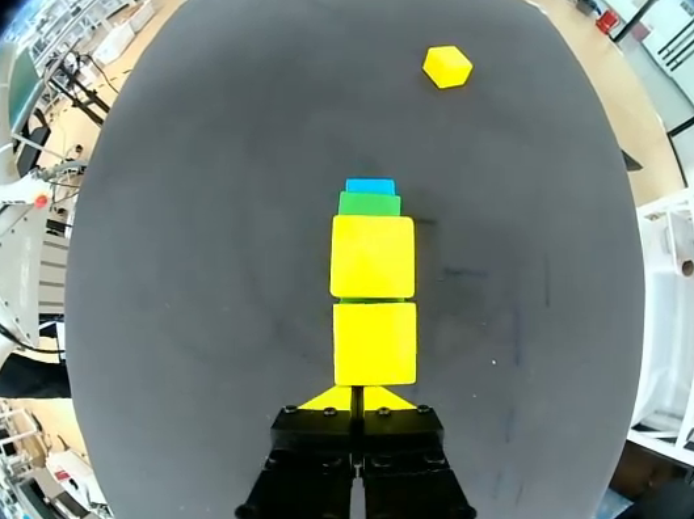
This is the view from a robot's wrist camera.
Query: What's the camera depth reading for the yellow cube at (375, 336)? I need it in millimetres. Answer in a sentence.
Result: In camera coordinates, the yellow cube at (375, 336) has a depth of 89 mm.
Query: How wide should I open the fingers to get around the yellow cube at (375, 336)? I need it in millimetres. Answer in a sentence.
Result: The yellow cube at (375, 336) is approximately 27 mm in width.
